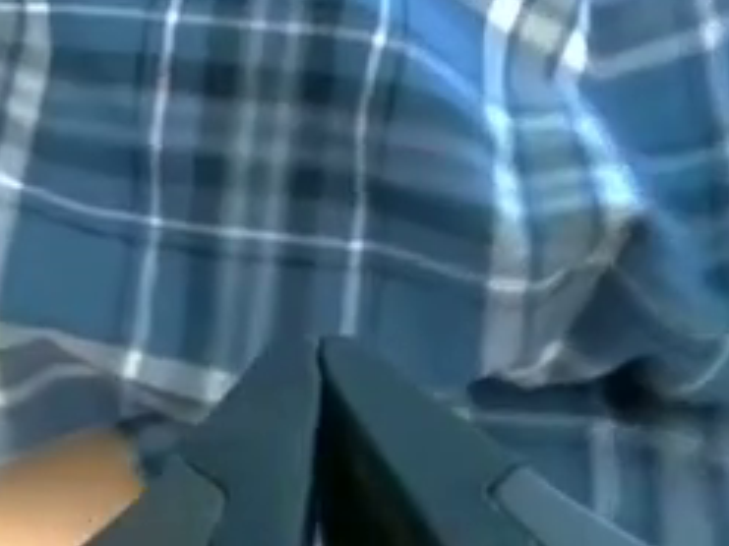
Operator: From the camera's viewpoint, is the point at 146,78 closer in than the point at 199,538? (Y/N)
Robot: N
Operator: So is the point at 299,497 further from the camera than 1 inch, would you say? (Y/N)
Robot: Y
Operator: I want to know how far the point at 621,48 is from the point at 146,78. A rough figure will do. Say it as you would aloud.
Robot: four inches
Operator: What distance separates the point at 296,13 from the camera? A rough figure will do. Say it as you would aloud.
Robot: seven inches
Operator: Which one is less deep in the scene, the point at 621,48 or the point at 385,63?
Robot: the point at 385,63
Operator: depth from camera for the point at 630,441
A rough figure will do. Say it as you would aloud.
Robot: nine inches
